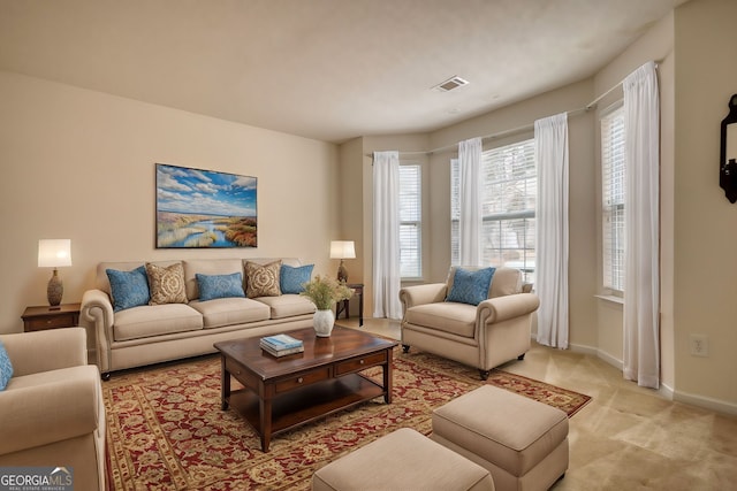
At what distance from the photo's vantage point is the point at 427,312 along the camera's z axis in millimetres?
3576

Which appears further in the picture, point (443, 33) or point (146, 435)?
point (443, 33)

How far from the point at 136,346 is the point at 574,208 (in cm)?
451

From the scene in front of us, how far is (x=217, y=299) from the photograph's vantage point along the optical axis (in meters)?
4.08

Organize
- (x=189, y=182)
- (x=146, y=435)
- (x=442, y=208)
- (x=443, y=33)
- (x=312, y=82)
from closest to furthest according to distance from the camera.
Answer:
(x=146, y=435) → (x=443, y=33) → (x=312, y=82) → (x=189, y=182) → (x=442, y=208)

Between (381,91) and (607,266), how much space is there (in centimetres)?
295

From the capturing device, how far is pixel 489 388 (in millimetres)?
1953

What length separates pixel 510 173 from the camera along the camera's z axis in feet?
14.8

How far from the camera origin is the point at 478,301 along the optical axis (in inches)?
144

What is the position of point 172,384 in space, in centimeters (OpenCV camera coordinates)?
(-162, 115, 301)

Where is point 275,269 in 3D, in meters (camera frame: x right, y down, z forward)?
(-1.19, 0.31, 4.68)

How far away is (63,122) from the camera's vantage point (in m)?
3.70

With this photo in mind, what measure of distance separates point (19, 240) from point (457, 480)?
4.38 meters

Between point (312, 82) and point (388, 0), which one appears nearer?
point (388, 0)

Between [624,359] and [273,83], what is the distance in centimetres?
416

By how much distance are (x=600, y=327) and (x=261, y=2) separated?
4.14 metres

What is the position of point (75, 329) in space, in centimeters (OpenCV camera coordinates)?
(-183, 52, 227)

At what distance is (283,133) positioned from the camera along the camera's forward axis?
17.6 feet

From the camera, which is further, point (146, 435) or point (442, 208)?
point (442, 208)

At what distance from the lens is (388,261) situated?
5430mm

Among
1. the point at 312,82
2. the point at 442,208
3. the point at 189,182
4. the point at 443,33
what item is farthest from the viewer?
the point at 442,208

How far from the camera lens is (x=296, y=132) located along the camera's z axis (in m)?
5.38

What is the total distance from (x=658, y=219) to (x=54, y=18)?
4.74 m
